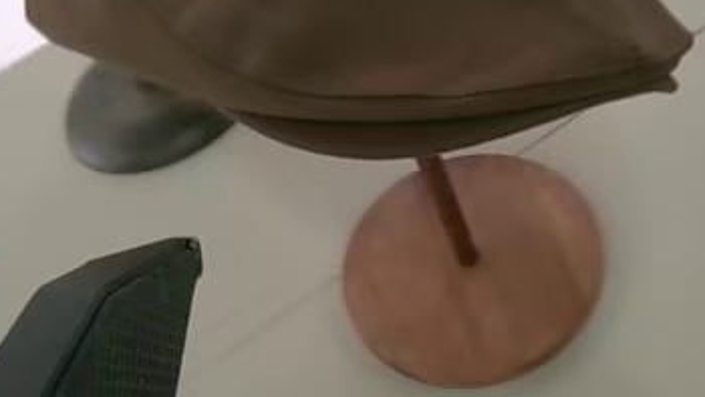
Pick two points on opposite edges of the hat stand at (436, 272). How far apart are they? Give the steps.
True span ≈ 13.6 cm
Edges: (343, 272), (603, 272)
Span in the image = 603 - 343 = 260 px
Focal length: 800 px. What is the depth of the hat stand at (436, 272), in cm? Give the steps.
Depth = focal length × true span / span in the image = 800 × 13.6 / 260 = 41.8 cm
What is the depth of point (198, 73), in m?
0.199
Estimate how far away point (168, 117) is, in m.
0.553
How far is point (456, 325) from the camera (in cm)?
39.5
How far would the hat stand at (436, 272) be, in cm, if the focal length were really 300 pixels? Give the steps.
Depth = focal length × true span / span in the image = 300 × 13.6 / 260 = 15.7 cm
